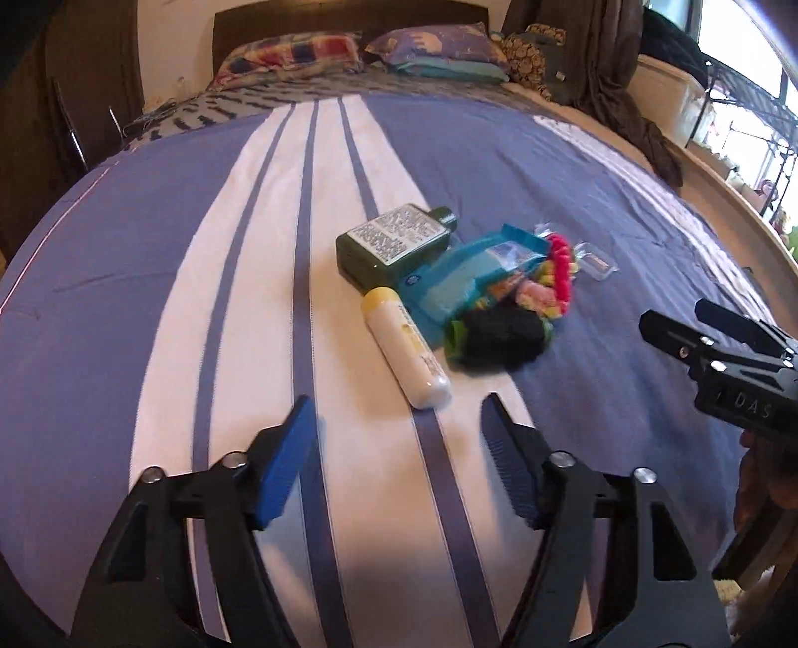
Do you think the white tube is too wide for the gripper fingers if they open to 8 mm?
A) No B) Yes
B
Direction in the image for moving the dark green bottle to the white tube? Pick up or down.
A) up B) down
B
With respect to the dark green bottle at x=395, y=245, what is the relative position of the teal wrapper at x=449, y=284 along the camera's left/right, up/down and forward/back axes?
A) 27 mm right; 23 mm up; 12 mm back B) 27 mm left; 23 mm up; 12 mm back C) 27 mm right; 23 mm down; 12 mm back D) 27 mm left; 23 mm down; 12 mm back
C
